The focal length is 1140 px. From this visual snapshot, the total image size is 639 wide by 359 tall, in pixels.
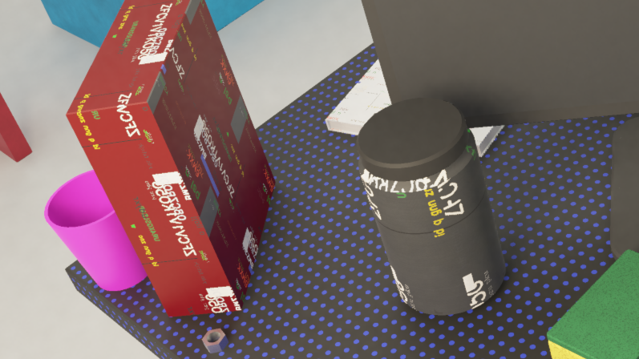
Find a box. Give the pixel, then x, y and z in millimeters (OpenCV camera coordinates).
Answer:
(176, 151), at (-99, -20, 797)

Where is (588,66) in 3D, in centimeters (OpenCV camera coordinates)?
(18.6, -7.8, 78.9)

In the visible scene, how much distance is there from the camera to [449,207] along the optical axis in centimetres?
75.1

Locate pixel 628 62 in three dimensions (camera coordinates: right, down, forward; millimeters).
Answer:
(212, -80, 780)

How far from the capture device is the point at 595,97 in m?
0.81

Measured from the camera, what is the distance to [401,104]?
783 mm

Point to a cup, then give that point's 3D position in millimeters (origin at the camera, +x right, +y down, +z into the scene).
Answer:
(96, 238), at (-174, 46, 894)

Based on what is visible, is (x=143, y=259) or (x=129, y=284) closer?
(x=143, y=259)

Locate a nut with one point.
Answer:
(212, 337)

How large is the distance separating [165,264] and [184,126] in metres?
0.11

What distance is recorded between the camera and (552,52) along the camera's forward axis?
787 millimetres

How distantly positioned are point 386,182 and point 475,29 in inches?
5.11

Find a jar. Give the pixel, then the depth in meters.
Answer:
(431, 205), 0.747 meters

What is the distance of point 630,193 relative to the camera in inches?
33.38

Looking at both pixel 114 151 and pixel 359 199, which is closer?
pixel 114 151

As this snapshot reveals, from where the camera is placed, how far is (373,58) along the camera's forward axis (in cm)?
110.7

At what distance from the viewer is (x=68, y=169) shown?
2.40 meters

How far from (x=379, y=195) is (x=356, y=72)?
357 mm

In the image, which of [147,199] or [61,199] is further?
[61,199]

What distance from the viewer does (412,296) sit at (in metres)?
0.81

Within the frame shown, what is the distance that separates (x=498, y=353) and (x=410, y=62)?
8.41 inches
